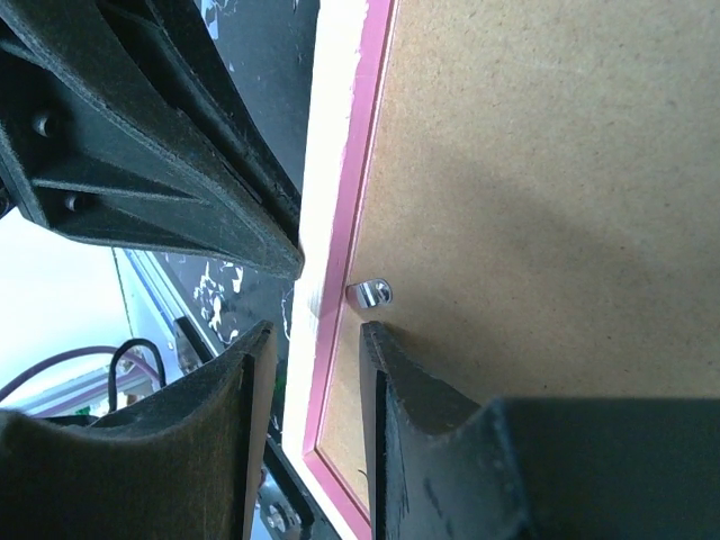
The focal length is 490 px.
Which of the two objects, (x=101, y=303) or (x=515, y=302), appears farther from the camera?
(x=101, y=303)

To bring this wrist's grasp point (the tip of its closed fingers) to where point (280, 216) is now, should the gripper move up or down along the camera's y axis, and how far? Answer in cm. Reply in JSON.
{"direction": "up", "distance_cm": 3.6}

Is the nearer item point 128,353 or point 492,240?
point 492,240

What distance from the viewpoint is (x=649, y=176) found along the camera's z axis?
0.09m

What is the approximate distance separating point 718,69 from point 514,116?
0.04 metres

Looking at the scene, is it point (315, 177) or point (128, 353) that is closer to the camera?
point (315, 177)

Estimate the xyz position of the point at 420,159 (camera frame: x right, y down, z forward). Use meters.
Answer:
(0.015, -0.028, 0.125)

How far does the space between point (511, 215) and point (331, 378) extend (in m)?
0.11

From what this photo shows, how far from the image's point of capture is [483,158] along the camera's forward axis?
0.362 feet

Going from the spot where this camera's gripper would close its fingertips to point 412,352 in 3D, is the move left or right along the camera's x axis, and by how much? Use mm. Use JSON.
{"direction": "right", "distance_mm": 30}

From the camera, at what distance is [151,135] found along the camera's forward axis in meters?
0.12

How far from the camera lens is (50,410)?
0.59m

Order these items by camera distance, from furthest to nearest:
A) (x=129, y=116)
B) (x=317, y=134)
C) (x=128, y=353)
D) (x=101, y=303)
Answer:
(x=101, y=303) → (x=128, y=353) → (x=317, y=134) → (x=129, y=116)

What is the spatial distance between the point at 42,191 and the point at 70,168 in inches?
0.46

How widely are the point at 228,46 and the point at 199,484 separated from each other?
6.77 inches

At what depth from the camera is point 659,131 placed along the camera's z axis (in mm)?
83

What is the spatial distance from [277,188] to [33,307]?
0.55m

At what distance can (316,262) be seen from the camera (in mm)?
157

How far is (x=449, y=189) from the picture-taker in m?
0.12

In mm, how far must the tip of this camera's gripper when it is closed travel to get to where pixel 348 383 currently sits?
47

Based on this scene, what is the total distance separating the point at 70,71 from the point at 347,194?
74mm

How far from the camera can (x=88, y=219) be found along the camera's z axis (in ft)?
0.50

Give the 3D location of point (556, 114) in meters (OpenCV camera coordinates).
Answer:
(0.038, -0.030, 0.095)

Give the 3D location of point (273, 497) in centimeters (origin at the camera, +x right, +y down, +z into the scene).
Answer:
(-5.9, 15.5, 32.6)

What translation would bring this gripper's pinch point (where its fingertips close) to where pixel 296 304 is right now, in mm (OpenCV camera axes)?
(-9, -7, 28)

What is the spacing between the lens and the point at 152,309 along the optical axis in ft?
1.57

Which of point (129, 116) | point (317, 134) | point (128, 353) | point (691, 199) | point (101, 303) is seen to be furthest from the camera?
point (101, 303)
